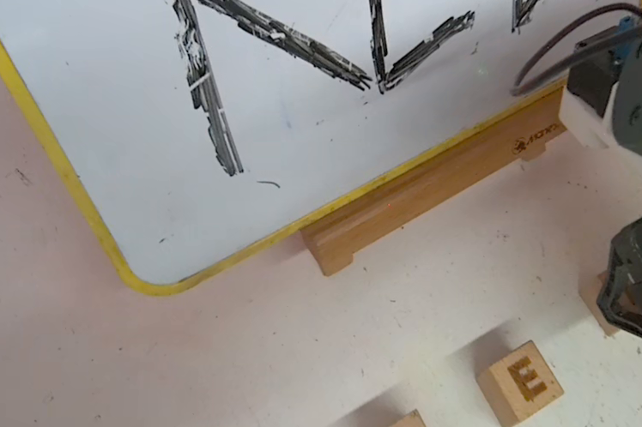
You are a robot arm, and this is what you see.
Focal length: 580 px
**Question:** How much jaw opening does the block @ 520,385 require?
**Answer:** Around 3.8cm across.

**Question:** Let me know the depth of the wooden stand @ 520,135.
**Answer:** It's roughly 34.9cm from the lens.

